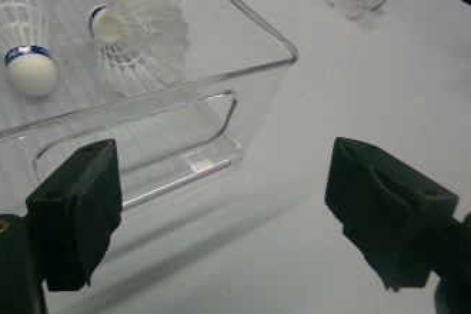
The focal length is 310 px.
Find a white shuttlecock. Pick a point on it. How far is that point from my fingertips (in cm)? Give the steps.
Where the fingertips would meet: at (216, 157), depth ≈ 10.8 cm
White shuttlecock: at (139, 27), depth ≈ 22.1 cm
Ahead = object depth − fingertip depth = 22.1 − 10.8 = 11.3 cm
Right of the fingertips ≈ -5.0 cm
Down from the fingertips ≈ -9.8 cm
Distance = √(ahead² + right² + down²) = √(11.3² + (-5.0)² + (-9.8)²) = 15.8 cm
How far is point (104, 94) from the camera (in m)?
0.212
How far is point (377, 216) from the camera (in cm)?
8.1
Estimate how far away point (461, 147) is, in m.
0.264
